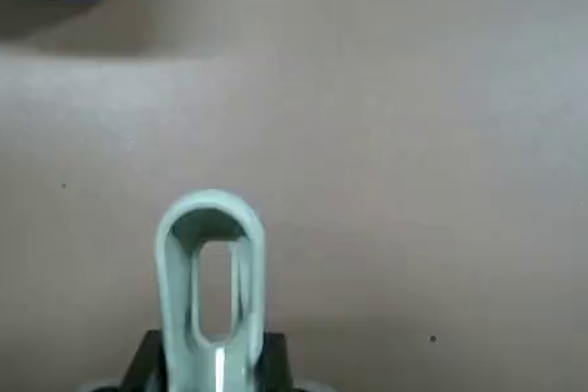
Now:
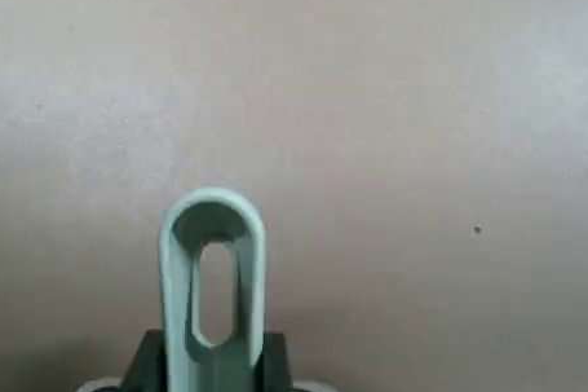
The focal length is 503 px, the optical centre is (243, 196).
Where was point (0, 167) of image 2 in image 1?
[33, 234]
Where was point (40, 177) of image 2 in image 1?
[67, 247]
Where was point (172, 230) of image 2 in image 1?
moved
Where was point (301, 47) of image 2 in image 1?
[303, 147]
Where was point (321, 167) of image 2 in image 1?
[308, 260]
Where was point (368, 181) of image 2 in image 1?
[348, 277]
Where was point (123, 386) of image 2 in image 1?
on the gripper
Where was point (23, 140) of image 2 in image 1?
[54, 211]
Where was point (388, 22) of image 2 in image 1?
[383, 130]
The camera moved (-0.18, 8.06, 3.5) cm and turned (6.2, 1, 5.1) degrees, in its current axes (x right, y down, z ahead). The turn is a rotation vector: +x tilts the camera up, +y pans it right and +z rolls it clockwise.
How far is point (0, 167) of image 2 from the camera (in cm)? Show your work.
Match in image 1: (33, 234)
Lens distortion: small
Without the rotation = (33, 234) rotated by (-6.2, -1, -5.1) degrees = (26, 309)
Parallax in y = 309 - 167 = 142 px
Pixels from centre = 309 - 196 = 113 px
Depth = (focal length * move down - pixels from centre * move ahead) / parallax = (503 * 8.06 - 113 * 3.5) / 142 = (4054.18 - 395.5) / 142 = 3658.68 / 142 = 25.8 cm
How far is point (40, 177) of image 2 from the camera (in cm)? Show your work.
Match in image 1: (67, 247)
Lens distortion: small
Without the rotation = (67, 247) rotated by (-6.2, -1, -5.1) degrees = (61, 320)
Parallax in y = 320 - 177 = 143 px
Pixels from centre = 320 - 196 = 124 px
Depth = (focal length * move down - pixels from centre * move ahead) / parallax = (503 * 8.06 - 124 * 3.5) / 143 = (4054.18 - 434) / 143 = 3620.18 / 143 = 25.3 cm
